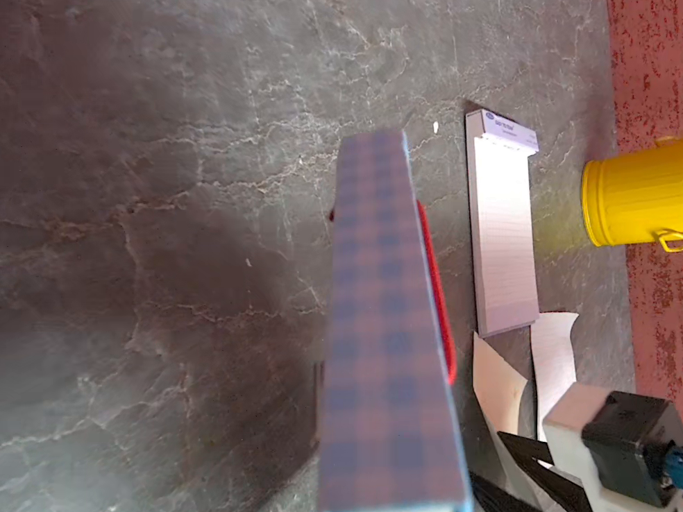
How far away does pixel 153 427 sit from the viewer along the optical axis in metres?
0.16

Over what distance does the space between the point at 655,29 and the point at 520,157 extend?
44.9cm

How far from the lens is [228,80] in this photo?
19.5cm

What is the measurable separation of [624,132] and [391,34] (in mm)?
556

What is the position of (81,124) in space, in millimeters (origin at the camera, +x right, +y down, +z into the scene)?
(-83, -39, 154)

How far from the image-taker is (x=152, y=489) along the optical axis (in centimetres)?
15.9

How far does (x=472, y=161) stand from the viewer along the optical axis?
333 millimetres

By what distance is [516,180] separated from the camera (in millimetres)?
373

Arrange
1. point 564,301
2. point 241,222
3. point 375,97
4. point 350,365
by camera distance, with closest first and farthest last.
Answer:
point 350,365
point 241,222
point 375,97
point 564,301

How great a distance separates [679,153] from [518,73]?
19.3cm

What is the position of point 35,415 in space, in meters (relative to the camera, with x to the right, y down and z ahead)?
(-0.090, 0.044, 0.137)

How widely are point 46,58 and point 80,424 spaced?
10.6 centimetres

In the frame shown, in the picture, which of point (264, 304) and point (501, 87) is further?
point (501, 87)

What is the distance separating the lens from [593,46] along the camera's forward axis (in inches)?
22.53

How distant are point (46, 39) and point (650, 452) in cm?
25.4

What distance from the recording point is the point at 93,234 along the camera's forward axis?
0.15 metres

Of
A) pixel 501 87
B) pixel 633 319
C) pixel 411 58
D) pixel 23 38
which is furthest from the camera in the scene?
pixel 633 319

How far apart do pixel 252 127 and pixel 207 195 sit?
0.04 m

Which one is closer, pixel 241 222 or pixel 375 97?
pixel 241 222

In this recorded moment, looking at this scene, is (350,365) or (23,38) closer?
(350,365)

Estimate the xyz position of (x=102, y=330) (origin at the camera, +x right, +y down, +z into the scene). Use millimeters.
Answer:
(-77, 23, 152)

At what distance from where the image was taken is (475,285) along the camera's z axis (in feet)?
1.08

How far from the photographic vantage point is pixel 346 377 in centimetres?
6.3
